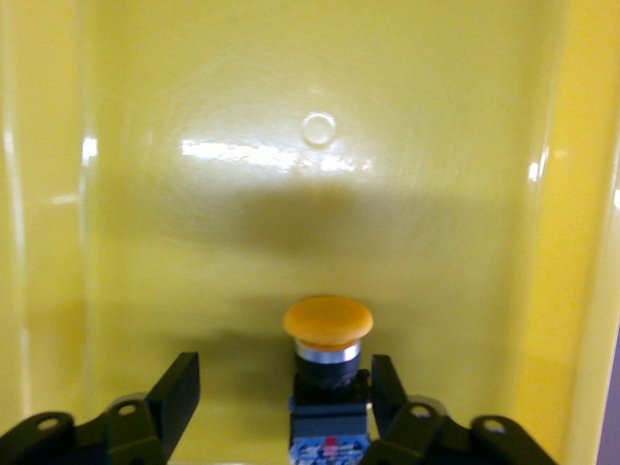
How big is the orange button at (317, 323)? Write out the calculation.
Actual span ≈ 3.8 cm
Opposite edges: (283, 323), (373, 323)
Apparent span = 373 - 283 = 90 px
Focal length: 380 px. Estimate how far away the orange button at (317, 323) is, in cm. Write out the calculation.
Depth = focal length · actual span / apparent span = 380 · 3.8 / 90 = 16.0 cm
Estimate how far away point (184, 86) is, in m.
0.167
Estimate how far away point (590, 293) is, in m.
0.161
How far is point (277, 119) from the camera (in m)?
0.170
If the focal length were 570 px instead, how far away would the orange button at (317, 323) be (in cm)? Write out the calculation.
Depth = focal length · actual span / apparent span = 570 · 3.8 / 90 = 24.1 cm
